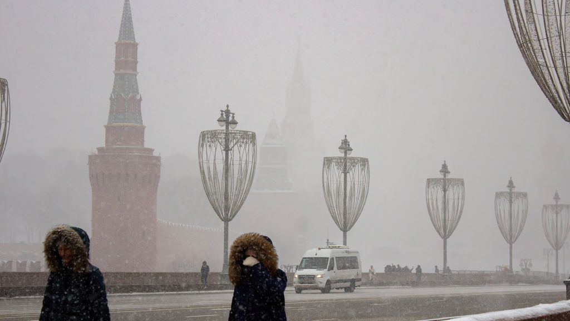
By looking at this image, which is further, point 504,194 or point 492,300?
point 504,194

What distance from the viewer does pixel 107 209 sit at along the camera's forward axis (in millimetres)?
77000

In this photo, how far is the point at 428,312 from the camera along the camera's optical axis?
20.3 metres

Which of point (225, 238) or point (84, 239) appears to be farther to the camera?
point (225, 238)

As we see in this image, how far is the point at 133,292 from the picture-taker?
29938mm

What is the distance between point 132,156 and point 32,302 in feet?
185

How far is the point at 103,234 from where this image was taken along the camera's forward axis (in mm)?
76375

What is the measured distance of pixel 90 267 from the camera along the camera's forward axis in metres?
5.86

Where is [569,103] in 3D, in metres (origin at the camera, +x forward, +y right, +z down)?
(16.20, 5.75, -1.14)

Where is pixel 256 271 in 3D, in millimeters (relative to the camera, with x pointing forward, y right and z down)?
(6207, -217, 854)

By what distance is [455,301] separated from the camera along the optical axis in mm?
25422

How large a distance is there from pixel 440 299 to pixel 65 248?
73.0 feet

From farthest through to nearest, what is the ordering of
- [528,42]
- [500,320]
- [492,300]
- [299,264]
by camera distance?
[299,264] > [492,300] > [528,42] > [500,320]

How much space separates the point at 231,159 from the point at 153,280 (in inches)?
292

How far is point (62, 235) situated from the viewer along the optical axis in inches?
228

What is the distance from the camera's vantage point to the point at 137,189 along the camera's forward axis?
258 ft

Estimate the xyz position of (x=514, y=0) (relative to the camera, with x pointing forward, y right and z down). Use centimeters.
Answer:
(1650, 472, -328)

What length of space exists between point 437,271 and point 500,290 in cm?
2894

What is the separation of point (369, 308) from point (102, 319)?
16.5 meters

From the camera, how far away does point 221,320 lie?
16.6 m

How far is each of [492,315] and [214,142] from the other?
28.0 metres

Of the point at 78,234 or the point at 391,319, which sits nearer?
the point at 78,234

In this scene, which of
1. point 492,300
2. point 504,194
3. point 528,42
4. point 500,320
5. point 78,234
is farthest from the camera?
point 504,194
